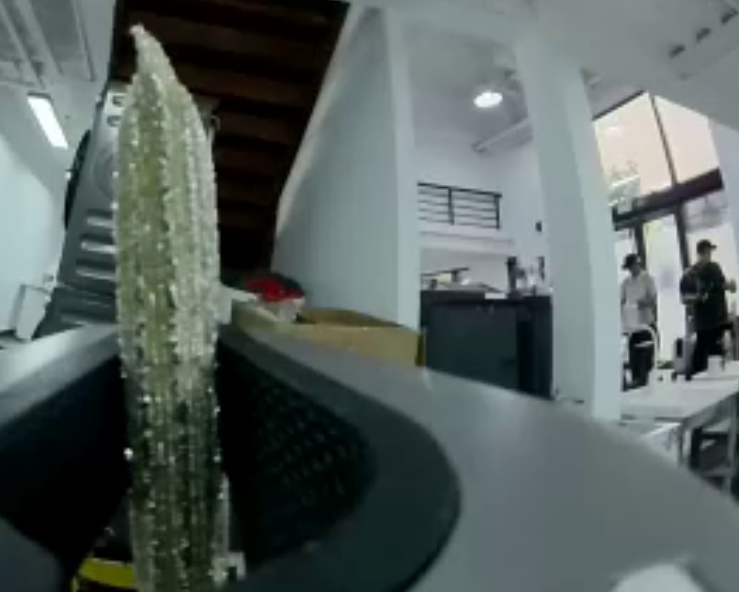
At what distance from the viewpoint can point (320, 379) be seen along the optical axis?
0.092 metres

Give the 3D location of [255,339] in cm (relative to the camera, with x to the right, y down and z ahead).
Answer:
(-2.6, 1.1, 10.4)

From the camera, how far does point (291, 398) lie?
9.0cm

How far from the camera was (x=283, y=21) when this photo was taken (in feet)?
6.294

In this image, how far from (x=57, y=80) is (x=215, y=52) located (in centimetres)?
139.5

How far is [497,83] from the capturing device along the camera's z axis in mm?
3252

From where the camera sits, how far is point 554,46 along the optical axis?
6.863 ft

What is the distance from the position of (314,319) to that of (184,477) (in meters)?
1.638

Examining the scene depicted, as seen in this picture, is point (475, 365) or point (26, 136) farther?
point (26, 136)

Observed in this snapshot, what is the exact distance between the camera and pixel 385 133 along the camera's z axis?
1.926 m

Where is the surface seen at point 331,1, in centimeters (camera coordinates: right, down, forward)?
(-9.7, -150.7, 192.6)

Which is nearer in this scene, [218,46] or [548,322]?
[218,46]

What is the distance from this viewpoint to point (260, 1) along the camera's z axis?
1749 mm

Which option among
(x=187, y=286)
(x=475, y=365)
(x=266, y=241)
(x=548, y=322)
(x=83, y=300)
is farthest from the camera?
(x=266, y=241)

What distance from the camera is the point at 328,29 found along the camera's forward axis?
2.031m

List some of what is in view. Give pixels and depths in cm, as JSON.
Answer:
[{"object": "scrubber", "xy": [165, 255], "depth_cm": 8.4}]

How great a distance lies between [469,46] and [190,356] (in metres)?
3.189

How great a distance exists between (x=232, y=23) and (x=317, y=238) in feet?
4.401
